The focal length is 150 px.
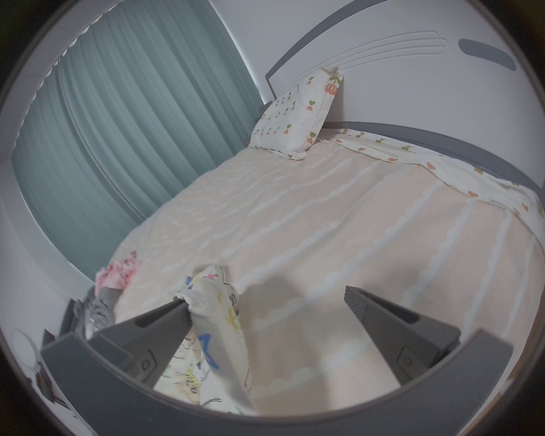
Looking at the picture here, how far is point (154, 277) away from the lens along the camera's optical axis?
1.115ft

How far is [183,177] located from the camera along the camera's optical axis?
4.171 ft

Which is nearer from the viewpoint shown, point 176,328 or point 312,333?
point 176,328

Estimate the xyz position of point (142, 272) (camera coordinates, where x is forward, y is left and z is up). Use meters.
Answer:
(0.393, 0.455, -0.191)

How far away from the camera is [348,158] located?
1.182 ft

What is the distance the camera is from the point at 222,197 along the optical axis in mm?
523

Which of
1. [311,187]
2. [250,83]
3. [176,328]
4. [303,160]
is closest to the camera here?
[176,328]

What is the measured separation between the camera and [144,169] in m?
1.074

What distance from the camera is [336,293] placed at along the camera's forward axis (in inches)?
5.99

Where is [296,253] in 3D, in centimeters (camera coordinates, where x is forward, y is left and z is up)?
(21.7, -3.7, -5.3)

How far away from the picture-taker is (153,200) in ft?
4.060

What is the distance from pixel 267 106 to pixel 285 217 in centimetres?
121.2

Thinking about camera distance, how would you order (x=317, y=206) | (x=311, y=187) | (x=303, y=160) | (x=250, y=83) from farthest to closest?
(x=250, y=83) → (x=303, y=160) → (x=311, y=187) → (x=317, y=206)

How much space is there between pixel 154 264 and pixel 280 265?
0.448 m

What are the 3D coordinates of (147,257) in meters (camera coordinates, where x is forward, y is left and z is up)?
(0.471, 0.506, -0.156)

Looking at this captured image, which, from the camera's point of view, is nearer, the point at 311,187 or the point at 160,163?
the point at 311,187

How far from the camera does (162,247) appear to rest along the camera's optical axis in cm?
45.3

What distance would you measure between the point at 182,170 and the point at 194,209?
37.79 inches

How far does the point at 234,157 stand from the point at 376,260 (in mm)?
1031

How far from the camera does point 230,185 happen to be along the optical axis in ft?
1.875

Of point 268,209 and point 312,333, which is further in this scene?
point 268,209

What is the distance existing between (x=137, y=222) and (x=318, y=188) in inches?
71.03

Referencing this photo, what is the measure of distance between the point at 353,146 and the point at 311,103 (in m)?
0.231
